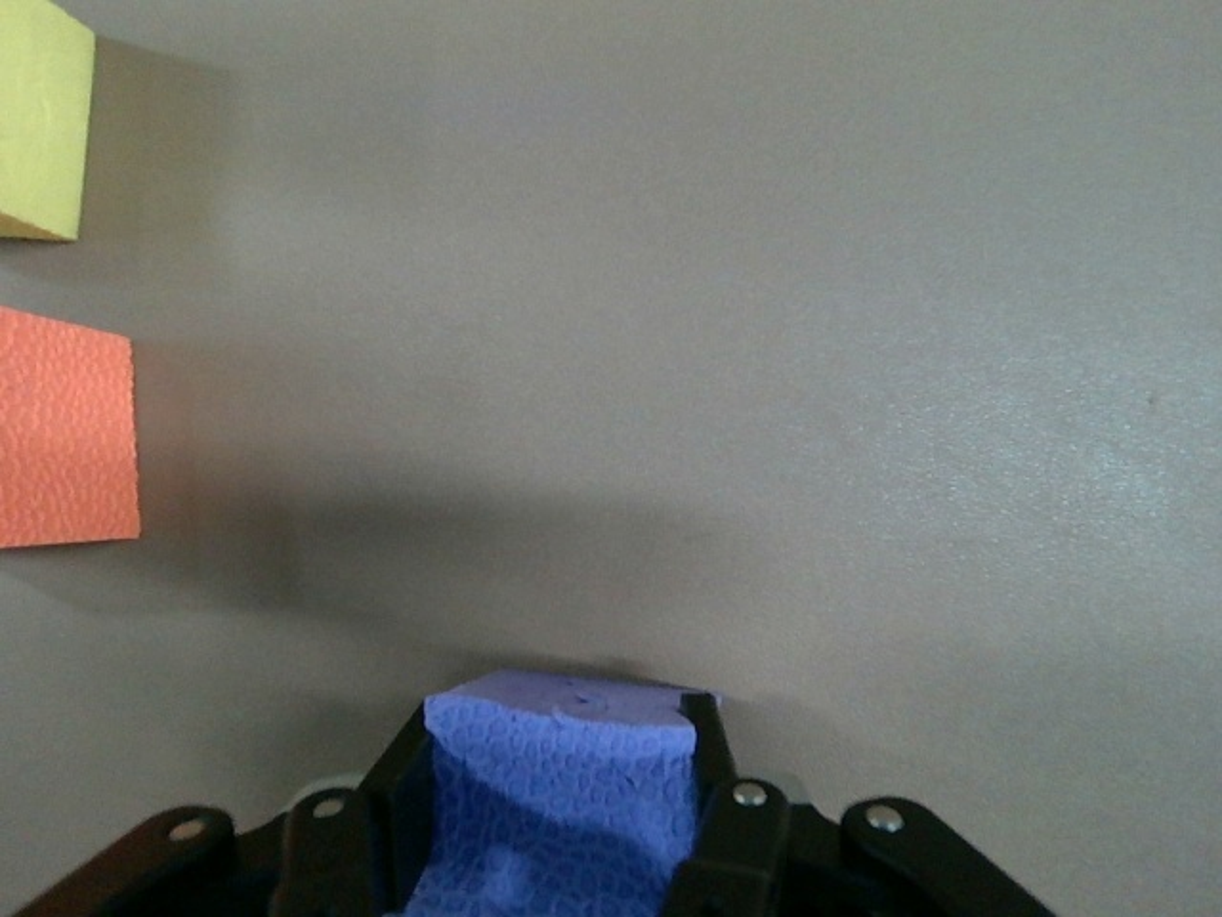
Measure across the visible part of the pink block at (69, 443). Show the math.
Physical span ~ 5.8 cm
Opposite edges: (69, 323), (69, 541)
Span in the image = 541 - 323 = 218 px
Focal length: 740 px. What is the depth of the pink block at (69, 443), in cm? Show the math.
Depth = focal length * physical span / span in the image = 740 * 5.8 / 218 = 19.7 cm
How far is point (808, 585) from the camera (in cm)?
18.5
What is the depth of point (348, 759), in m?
0.20
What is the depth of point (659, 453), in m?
0.19
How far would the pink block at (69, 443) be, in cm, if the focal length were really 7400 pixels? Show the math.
Depth = focal length * physical span / span in the image = 7400 * 5.8 / 218 = 196.9 cm
